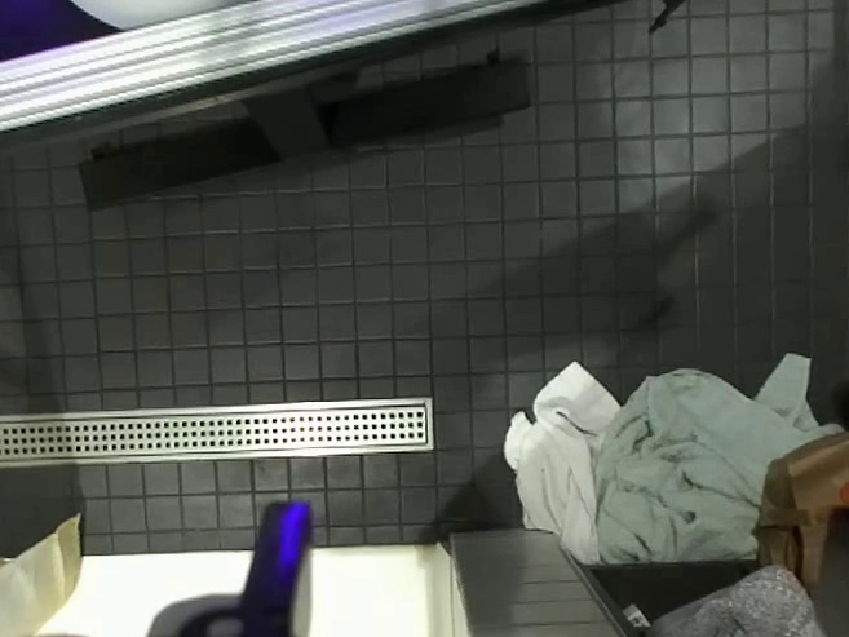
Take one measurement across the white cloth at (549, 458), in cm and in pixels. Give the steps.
Physical size: about 12.1 cm
Edge pixels: (504, 453), (591, 464)
Apparent size = sqrt((591 - 504)^2 + (464 - 453)^2) = 88 px
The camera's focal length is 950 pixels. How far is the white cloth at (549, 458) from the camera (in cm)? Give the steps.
Depth = focal length * physical size / apparent size = 950 * 12.1 / 88 = 130.6 cm
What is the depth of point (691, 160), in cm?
129.9
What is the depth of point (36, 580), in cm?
120.7
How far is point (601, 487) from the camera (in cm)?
129.3
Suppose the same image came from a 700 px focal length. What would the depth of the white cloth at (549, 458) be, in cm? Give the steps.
Depth = focal length * physical size / apparent size = 700 * 12.1 / 88 = 96.2 cm
